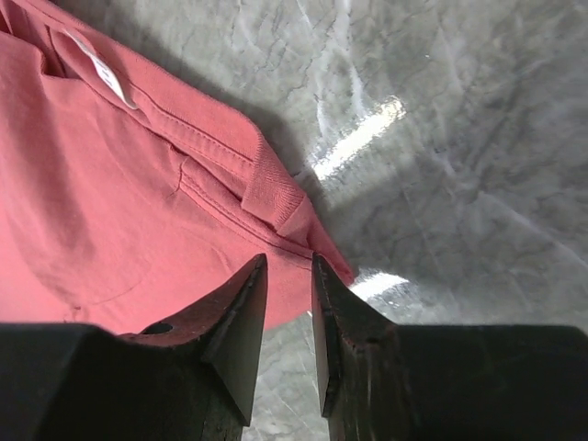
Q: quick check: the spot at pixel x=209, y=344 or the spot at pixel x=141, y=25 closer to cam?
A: The spot at pixel x=209, y=344
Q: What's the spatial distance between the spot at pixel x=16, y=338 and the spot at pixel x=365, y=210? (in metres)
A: 0.115 meters
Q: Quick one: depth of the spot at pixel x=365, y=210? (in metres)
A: 0.136 meters
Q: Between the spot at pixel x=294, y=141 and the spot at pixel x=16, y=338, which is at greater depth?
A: The spot at pixel x=294, y=141
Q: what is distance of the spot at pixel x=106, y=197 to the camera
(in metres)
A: 0.223 meters
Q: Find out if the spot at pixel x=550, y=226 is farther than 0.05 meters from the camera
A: Yes
